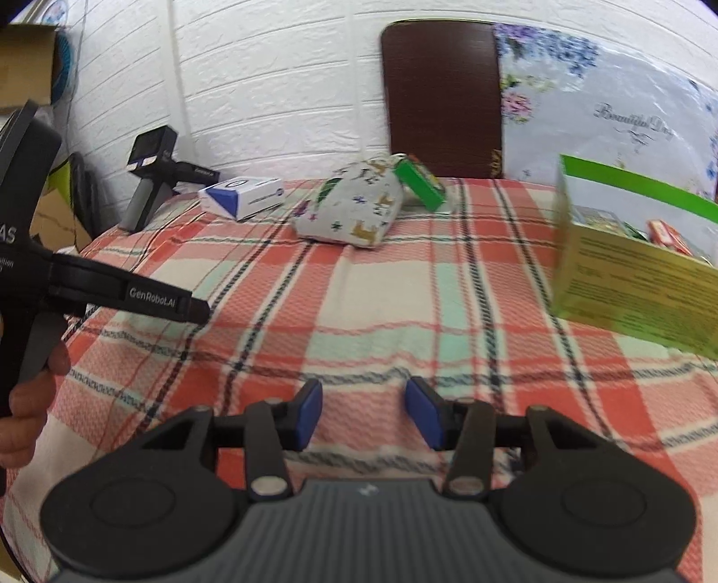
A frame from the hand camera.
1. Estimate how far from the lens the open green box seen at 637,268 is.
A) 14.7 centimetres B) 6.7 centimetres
A)
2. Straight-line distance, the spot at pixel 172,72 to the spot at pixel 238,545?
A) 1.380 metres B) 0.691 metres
B)
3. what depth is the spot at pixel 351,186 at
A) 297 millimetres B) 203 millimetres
A)
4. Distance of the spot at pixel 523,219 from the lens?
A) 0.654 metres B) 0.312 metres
B)
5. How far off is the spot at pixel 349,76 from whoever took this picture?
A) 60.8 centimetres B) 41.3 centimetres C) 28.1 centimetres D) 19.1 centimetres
B)
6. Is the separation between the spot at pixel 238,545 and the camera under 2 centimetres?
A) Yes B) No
B)
